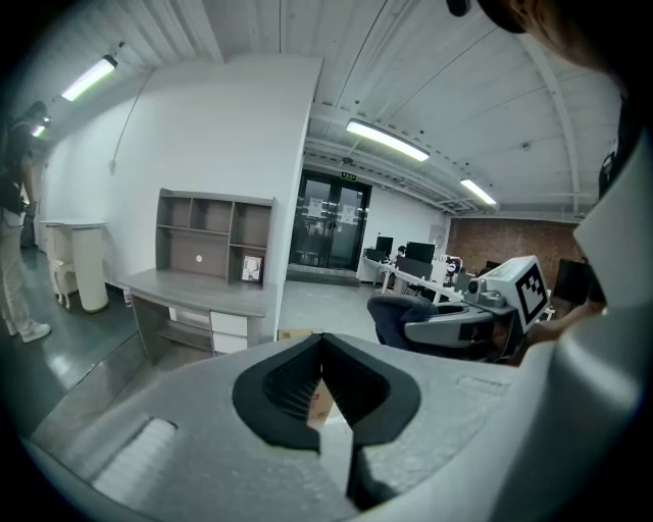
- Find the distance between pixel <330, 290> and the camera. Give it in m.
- 3.33 m
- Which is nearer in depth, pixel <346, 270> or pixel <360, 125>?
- pixel <360, 125>
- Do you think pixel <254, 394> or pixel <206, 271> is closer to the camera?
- pixel <254, 394>
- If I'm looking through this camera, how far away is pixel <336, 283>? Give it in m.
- 3.72 m
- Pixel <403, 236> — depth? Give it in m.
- 4.10 m
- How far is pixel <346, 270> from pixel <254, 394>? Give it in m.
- 4.06 m
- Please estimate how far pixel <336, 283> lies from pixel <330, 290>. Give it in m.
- 0.43 m
